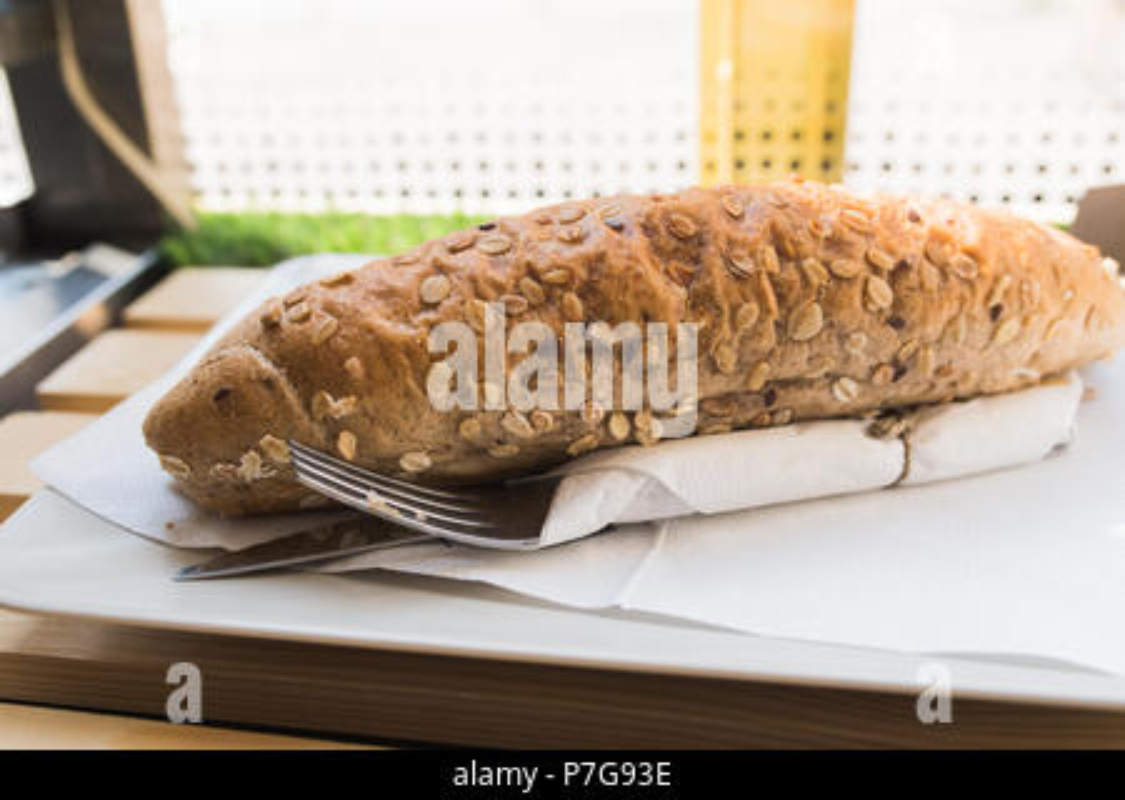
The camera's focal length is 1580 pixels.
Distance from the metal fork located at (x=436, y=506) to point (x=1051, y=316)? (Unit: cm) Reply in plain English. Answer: Roughly 19.8cm in a straight line.
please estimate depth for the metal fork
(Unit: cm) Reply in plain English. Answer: The camera is 44.6cm from the metal fork.
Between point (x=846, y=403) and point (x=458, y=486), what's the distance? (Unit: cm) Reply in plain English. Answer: Straight line: 11.9cm.
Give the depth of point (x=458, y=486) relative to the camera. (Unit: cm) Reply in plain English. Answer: Its depth is about 46.2cm.
